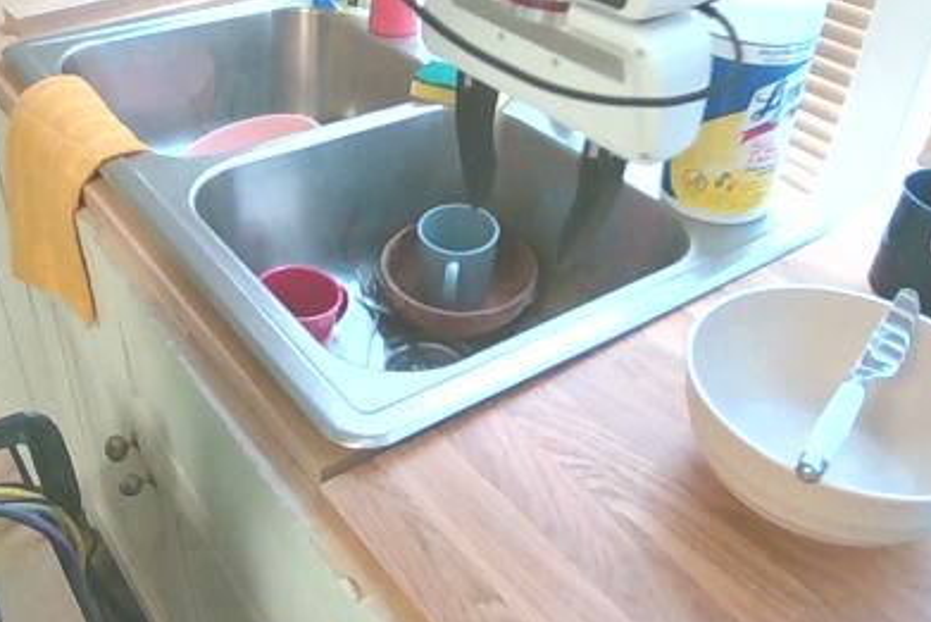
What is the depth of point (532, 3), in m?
0.503
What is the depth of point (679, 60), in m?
0.461
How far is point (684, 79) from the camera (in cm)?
46.7
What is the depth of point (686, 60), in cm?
46.4
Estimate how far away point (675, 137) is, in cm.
48.3
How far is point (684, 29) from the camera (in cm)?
46.1
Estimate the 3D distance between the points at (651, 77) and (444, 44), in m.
0.169
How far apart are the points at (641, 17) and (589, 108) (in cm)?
7.1
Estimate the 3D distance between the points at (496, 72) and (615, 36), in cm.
9.9
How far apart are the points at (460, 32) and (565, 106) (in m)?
0.094
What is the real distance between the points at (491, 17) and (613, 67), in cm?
9.3
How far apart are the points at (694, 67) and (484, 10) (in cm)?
14.0
